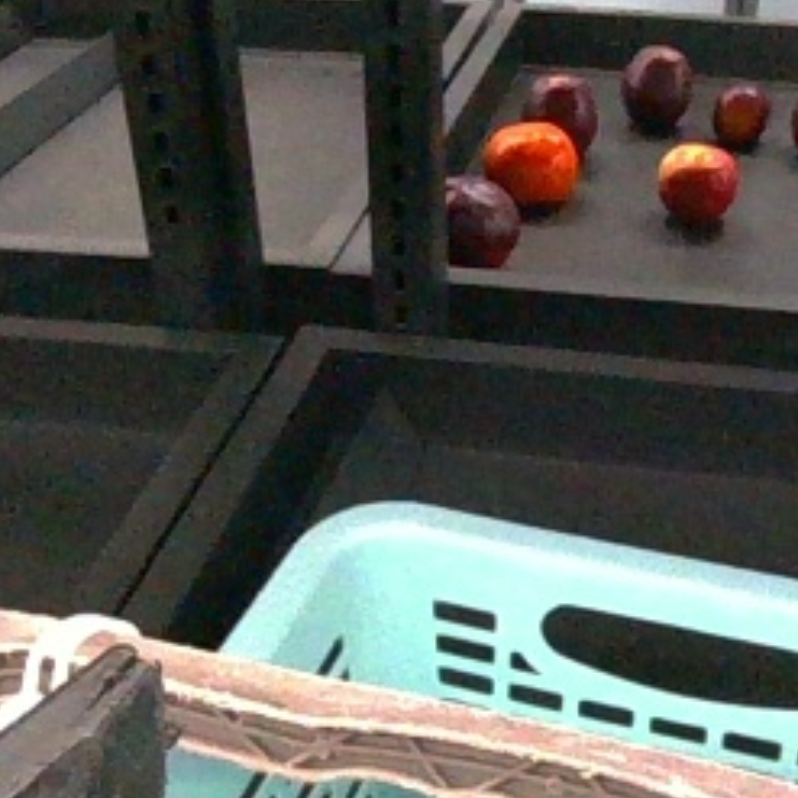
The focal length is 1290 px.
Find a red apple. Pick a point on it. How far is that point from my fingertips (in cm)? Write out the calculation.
Where the fingertips would meet: pixel (677, 687), depth ≈ 10.2 cm
Red apple: pixel (699, 176), depth ≈ 122.7 cm
Ahead = object depth - fingertip depth = 122.7 - 10.2 = 112.5 cm
Right of the fingertips ≈ 11.9 cm
Down from the fingertips ≈ -24.9 cm
Distance = sqrt(ahead^2 + right^2 + down^2) = sqrt(112.5^2 + 11.9^2 + (-24.9)^2) = 115.8 cm
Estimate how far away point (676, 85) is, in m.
1.468
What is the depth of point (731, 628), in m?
0.437
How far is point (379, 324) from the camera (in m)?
0.876
